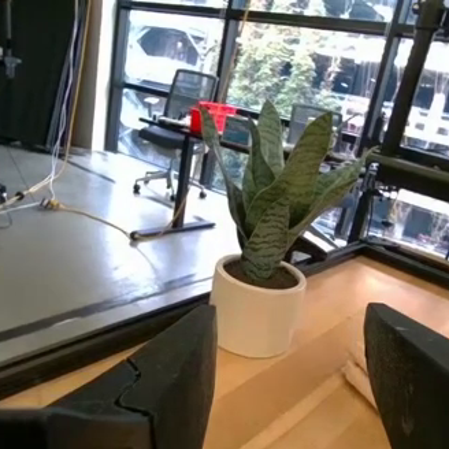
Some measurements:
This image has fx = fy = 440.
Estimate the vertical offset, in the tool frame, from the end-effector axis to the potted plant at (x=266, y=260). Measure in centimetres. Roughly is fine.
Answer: Down by 11 cm.
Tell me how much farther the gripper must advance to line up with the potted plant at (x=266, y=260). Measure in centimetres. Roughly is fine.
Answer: About 32 cm.
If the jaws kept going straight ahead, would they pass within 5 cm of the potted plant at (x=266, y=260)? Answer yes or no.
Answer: No.
